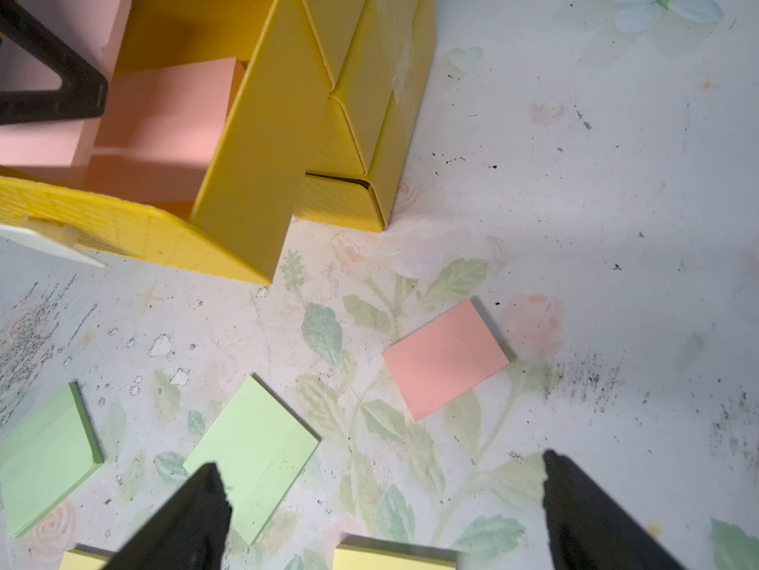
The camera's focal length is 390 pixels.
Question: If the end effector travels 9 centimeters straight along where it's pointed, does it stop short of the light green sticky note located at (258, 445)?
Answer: Yes.

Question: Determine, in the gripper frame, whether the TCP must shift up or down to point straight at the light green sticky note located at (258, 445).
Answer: down

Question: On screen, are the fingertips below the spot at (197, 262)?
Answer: Yes.

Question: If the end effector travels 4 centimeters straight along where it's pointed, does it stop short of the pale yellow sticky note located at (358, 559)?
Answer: Yes.

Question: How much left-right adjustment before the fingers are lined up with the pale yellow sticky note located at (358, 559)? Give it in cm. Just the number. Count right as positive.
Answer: -1.6

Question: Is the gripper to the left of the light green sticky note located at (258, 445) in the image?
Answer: No.

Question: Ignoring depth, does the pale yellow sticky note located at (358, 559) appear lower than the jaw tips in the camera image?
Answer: Yes.

